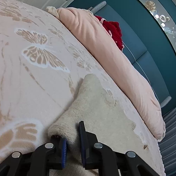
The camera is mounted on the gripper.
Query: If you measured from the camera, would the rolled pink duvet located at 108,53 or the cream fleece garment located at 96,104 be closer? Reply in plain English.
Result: Going with the cream fleece garment.
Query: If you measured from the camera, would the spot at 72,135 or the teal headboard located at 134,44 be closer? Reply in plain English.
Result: Going with the spot at 72,135.
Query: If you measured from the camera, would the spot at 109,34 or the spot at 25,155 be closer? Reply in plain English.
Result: Going with the spot at 25,155.
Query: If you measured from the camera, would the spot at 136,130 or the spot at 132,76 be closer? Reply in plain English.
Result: Going with the spot at 136,130.
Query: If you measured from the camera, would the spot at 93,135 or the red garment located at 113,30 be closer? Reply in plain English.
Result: Going with the spot at 93,135.
